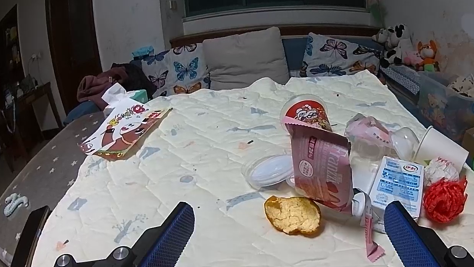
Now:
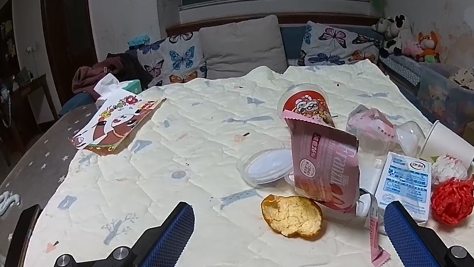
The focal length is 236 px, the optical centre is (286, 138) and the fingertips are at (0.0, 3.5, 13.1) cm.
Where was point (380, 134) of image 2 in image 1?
[375, 140]
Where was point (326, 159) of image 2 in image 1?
[322, 159]
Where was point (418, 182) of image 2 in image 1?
[411, 182]
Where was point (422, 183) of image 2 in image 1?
[414, 184]
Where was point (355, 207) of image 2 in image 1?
[351, 206]
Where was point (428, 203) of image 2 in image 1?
[419, 201]
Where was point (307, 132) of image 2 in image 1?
[304, 135]
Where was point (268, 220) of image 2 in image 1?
[271, 219]
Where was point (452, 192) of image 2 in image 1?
[443, 191]
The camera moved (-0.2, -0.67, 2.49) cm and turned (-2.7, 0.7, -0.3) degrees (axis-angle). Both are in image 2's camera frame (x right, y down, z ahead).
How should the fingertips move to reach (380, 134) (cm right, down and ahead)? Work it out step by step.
Match in image 1: (375, 140)
Lens distortion: small
Without the rotation = (375, 140) rotated by (2.7, -0.7, 0.3) degrees = (372, 129)
Disparity in x = 372 − 380 = -8 px, too small to triangulate
Depth ≈ 33.0 cm
Right of the camera ≈ 13.9 cm
Down from the camera ≈ -0.6 cm
Offset = (right, down, depth) − fingertips = (13.9, -0.6, 33.0) − (0.0, 3.5, 13.1) = (13.9, -4.1, 19.9) cm
Would closing now pinch that exact spot? no
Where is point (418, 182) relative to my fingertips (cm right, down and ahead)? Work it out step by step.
Match in image 1: (411, 182)
Lens distortion: too large to triangulate
Depth ≈ 24.1 cm
Right of the camera ≈ 15.6 cm
Down from the camera ≈ 5.1 cm
Offset = (right, down, depth) − fingertips = (15.6, 5.1, 24.1) − (0.0, 3.5, 13.1) = (15.6, 1.6, 11.0) cm
Would closing now pinch that exact spot? no
